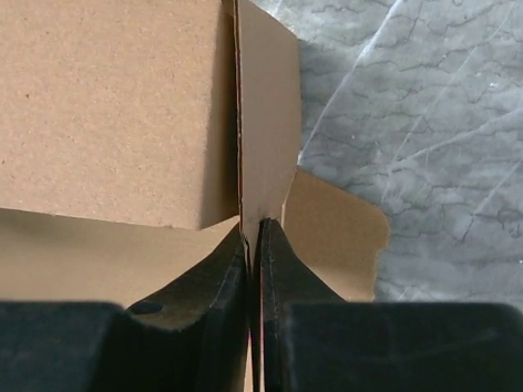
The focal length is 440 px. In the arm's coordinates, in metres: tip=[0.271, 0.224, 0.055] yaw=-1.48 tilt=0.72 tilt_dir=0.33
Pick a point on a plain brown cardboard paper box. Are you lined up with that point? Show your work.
Plain brown cardboard paper box: pixel (130, 114)
Going straight down, the gripper lands at: (282, 200)
Error right in the picture ≈ -0.013 m
Error up in the picture ≈ 0.041 m
Picture right, in the arm's axes = (cos(yaw), sin(yaw)) = (cos(-1.48), sin(-1.48)) = (0.091, -0.996)
Picture up, in the arm's axes = (-sin(yaw), cos(yaw)) = (0.996, 0.091)
Move = error right × picture right + error up × picture up = -0.013 × (0.091, -0.996) + 0.041 × (0.996, 0.091) = (0.040, 0.017) m
Goal = tip + move = (0.271, 0.224) + (0.040, 0.017) = (0.311, 0.241) m
Length of the move = √(0.040² + 0.017²) = 0.043 m
Lined up (within 0.02 m)? 0.043 ≥ 0.02, so no
